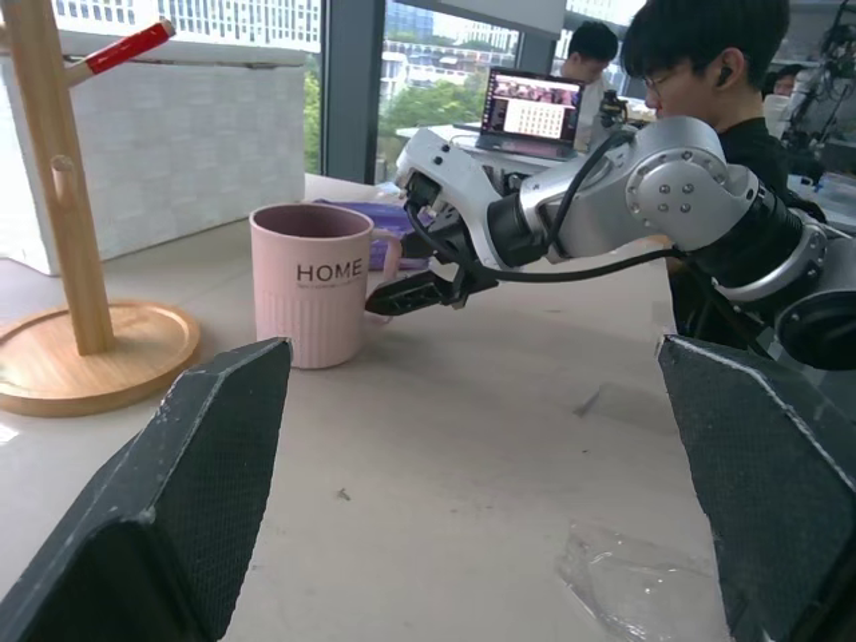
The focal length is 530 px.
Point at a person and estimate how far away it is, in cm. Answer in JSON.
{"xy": [709, 80], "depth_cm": 81.2}
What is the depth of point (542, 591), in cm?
22.1
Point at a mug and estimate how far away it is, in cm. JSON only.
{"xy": [314, 301], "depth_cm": 30.8}
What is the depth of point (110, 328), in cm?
32.5
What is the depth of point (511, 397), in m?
0.344
